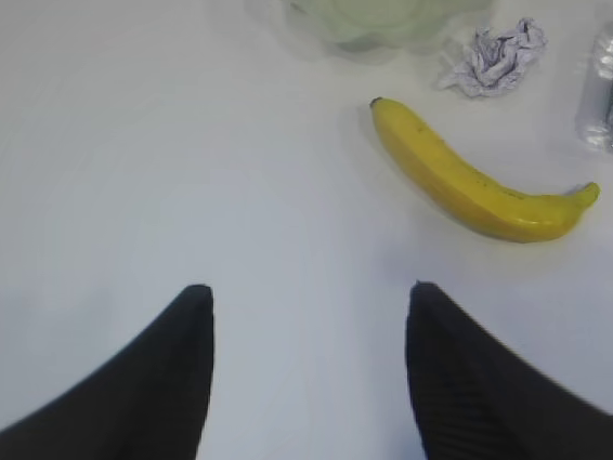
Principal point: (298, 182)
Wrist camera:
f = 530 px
Starting at the gripper's fingertips, how far do you go along each camera axis (x right, y down, z forward) to get to the yellow banana? Answer in cm as x, y, z.
(14.8, -1.0, 28.2)

